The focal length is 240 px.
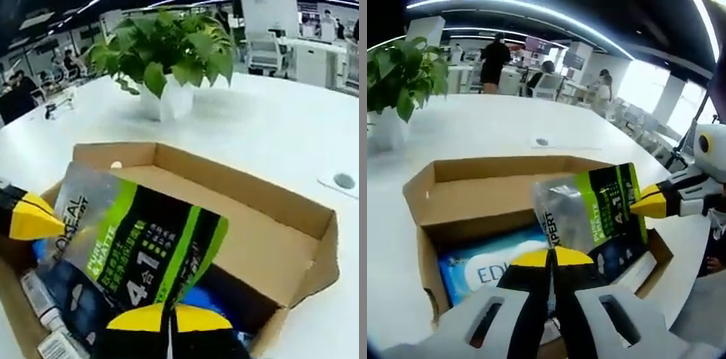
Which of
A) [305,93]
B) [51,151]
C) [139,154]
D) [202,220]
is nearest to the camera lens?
[202,220]

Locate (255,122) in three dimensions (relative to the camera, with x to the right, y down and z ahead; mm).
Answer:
(182, -139, 535)

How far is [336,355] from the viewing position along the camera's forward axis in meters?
0.139

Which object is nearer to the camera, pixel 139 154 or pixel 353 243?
pixel 353 243

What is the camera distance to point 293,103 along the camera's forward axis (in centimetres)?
61.8

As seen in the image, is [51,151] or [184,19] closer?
[184,19]

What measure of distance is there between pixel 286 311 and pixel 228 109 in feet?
1.870

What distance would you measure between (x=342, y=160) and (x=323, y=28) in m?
5.273

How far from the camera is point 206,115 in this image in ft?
1.979

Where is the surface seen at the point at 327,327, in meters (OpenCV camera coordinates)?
(0.151, 0.141, 0.166)

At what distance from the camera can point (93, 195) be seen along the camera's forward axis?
0.171m

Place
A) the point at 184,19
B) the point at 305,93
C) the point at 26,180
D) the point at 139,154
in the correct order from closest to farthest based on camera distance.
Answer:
the point at 139,154, the point at 184,19, the point at 26,180, the point at 305,93

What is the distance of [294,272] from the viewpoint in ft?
0.564

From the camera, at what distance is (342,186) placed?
319 mm

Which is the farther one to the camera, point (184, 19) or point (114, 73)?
point (114, 73)

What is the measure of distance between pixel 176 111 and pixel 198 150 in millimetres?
190

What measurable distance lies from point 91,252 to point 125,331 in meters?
0.095

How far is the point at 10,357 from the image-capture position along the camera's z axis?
0.166 metres

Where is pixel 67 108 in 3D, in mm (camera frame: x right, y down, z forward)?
(-519, -343, 990)

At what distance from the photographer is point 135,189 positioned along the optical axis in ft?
0.492

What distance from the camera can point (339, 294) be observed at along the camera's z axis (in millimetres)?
190

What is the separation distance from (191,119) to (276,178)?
0.310 m

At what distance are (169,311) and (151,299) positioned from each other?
2.5 cm
